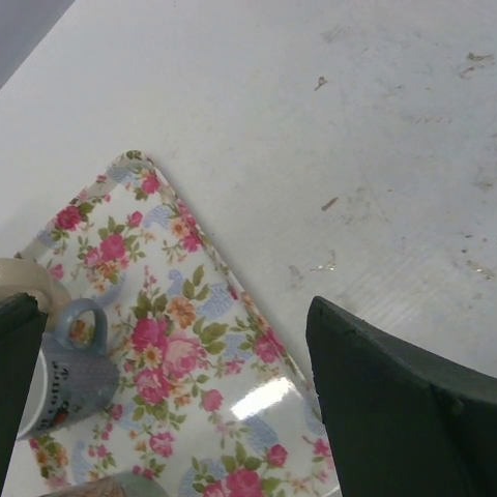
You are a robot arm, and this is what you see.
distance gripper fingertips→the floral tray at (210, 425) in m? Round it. 0.19 m
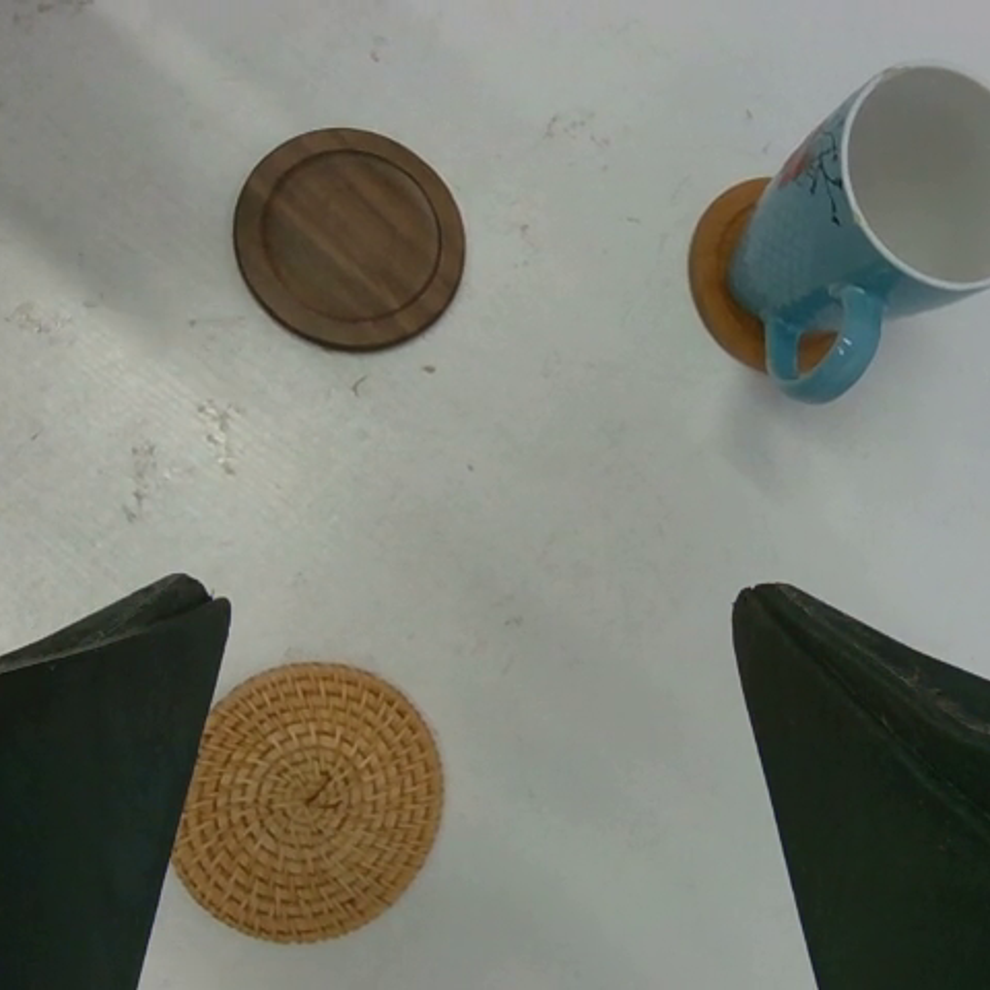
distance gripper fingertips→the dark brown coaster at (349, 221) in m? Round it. 0.24 m
